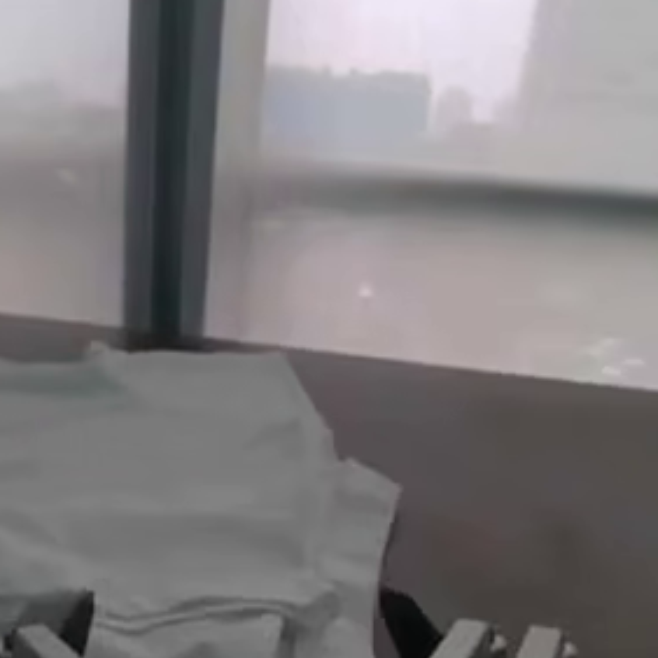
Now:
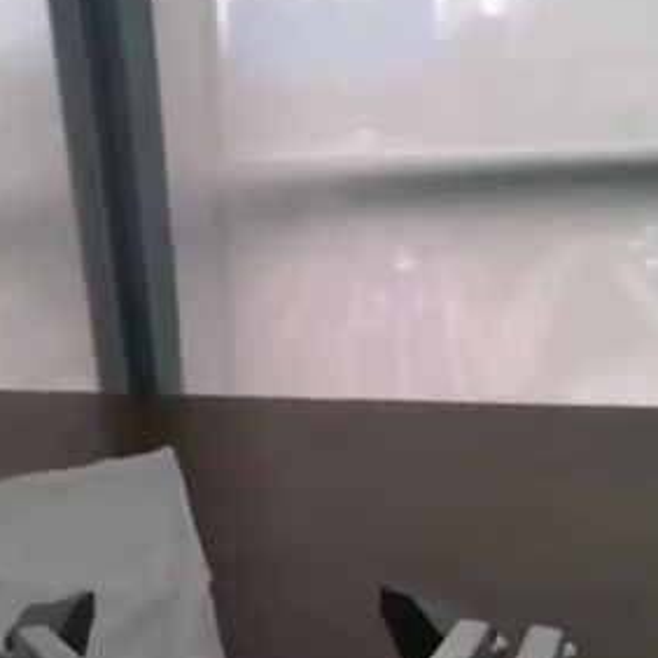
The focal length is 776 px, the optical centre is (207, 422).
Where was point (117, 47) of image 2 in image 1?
[192, 44]
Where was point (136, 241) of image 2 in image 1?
[177, 209]
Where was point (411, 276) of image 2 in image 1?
[405, 272]
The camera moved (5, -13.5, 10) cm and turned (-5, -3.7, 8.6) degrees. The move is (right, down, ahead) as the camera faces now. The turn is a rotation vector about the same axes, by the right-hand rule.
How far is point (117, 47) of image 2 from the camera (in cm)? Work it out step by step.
Same point in image 1: (192, 44)
Lens distortion: small
Without the rotation = (192, 44) rotated by (5, 3.7, -8.6) degrees = (178, -40)
Shift in y = -40 - 47 = -87 px
Pixels from centre = -40 - 422 = -462 px
Depth = (focal length * move down - pixels from centre * move ahead) / shift = (776 * (-13.5) - (-462) * 10) / (-87) = (-10476 - (-4620)) / (-87) = -5856 / (-87) = 67.3 cm
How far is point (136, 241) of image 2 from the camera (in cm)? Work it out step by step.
Same point in image 1: (177, 209)
Lens distortion: small
Without the rotation = (177, 209) rotated by (5, 3.7, -8.6) degrees = (189, 138)
Shift in y = 138 - 241 = -103 px
Pixels from centre = 138 - 422 = -284 px
Depth = (focal length * move down - pixels from centre * move ahead) / shift = (776 * (-13.5) - (-284) * 10) / (-103) = (-10476 - (-2840)) / (-103) = -7636 / (-103) = 74.1 cm
